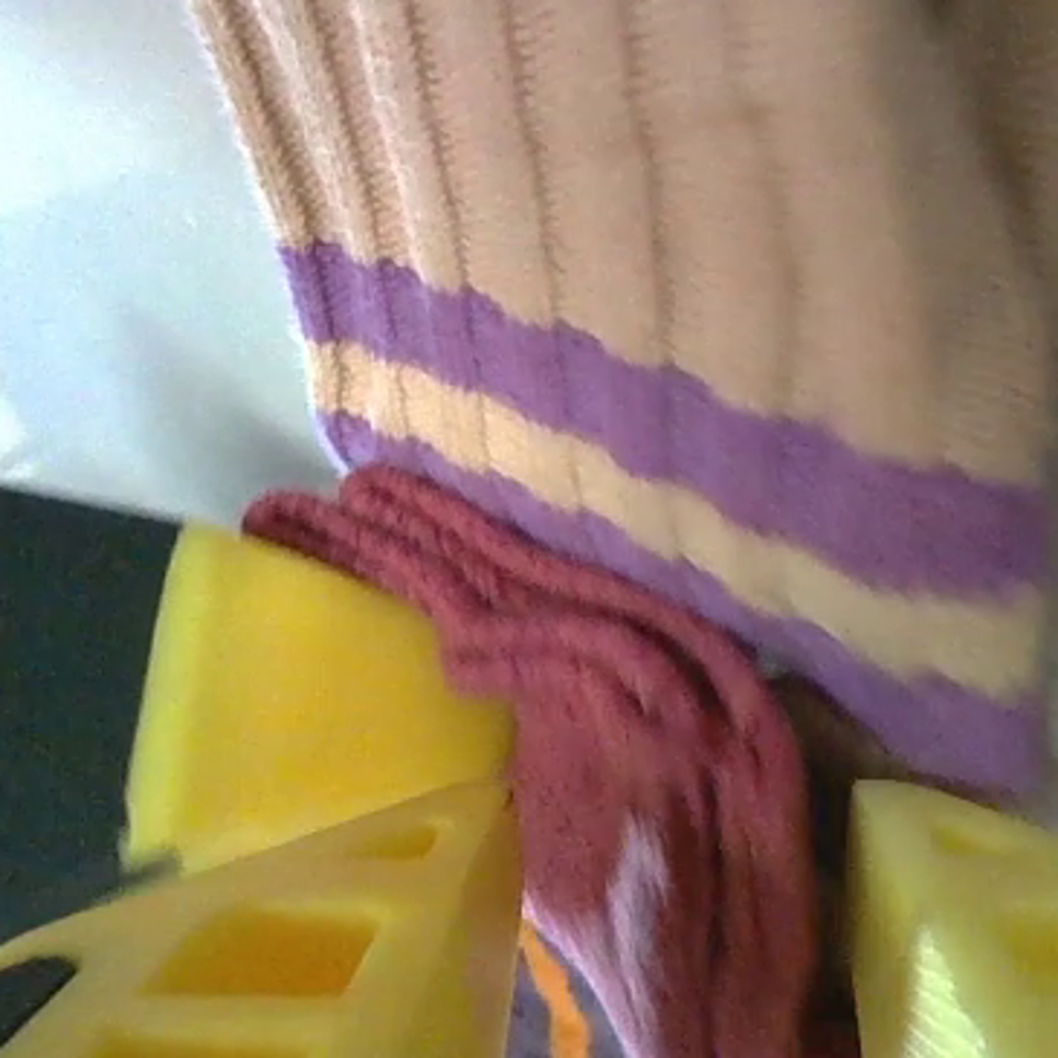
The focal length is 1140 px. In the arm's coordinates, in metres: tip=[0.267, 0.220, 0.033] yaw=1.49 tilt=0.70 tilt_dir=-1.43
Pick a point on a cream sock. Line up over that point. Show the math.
Cream sock: at (676, 117)
Going straight down, the gripper lands at: (708, 816)
Gap right in the picture ≈ -0.014 m
Gap up in the picture ≈ 0.054 m
Picture right, in the arm's axes = (cos(yaw), sin(yaw)) = (cos(1.49), sin(1.49)) = (0.081, 0.997)
Picture up, in the arm's axes = (-sin(yaw), cos(yaw)) = (-0.997, 0.081)
Move = gap right × picture right + gap up × picture up = -0.014 × (0.081, 0.997) + 0.054 × (-0.997, 0.081) = (-0.055, -0.010) m
New position = tip + move = (0.267, 0.220) + (-0.055, -0.010) = (0.212, 0.210) m
Distance to move = √((-0.055)² + (-0.010)²) = 0.056 m
Already lined up (within 0.02 m)? 0.056 ≥ 0.02, so no
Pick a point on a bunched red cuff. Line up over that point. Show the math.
Bunched red cuff: at (633, 752)
Going straight down, the gripper lands at: (708, 816)
Gap right in the picture ≈ -0.009 m
Gap up in the picture ≈ 0.001 m
Picture right, in the arm's axes = (cos(yaw), sin(yaw)) = (cos(1.49), sin(1.49)) = (0.081, 0.997)
Picture up, in the arm's axes = (-sin(yaw), cos(yaw)) = (-0.997, 0.081)
Move = gap right × picture right + gap up × picture up = -0.009 × (0.081, 0.997) + 0.001 × (-0.997, 0.081) = (-0.002, -0.009) m
New position = tip + move = (0.267, 0.220) + (-0.002, -0.009) = (0.265, 0.211) m
Distance to move = √((-0.002)² + (-0.009)²) = 0.009 m
Already lined up (within 0.02 m)? 0.009 < 0.02, so yes
